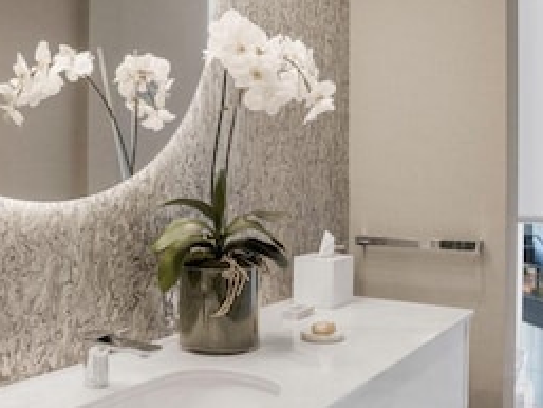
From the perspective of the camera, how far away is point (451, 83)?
2.30 metres

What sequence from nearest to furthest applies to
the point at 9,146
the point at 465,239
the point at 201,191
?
the point at 9,146
the point at 201,191
the point at 465,239

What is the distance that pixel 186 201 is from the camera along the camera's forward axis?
153 centimetres

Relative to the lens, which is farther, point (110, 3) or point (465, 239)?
point (465, 239)

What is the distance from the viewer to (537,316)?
3230 millimetres

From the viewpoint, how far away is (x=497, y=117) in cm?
221

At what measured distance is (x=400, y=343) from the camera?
1588 mm

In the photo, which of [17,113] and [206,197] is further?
[206,197]

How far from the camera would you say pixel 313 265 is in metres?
1.99

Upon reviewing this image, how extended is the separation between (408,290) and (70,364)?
1372mm

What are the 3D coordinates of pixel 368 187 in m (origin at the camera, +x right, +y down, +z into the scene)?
(0.36, -0.07, 2.47)

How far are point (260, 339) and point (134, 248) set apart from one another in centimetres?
38

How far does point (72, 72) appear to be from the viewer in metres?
1.37

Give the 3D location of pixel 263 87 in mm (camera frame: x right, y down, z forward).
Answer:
(-19, -266, 1501)

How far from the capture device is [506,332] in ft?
7.50

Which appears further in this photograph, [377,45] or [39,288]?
[377,45]

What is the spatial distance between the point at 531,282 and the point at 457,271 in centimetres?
110

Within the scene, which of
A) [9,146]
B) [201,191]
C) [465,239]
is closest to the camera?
[9,146]

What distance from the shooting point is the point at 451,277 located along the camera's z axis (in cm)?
234

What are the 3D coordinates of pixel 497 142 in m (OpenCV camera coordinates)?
(0.76, -0.21, 2.22)

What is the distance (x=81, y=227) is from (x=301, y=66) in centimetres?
61

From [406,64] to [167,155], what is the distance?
3.64ft

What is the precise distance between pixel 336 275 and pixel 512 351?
828 mm
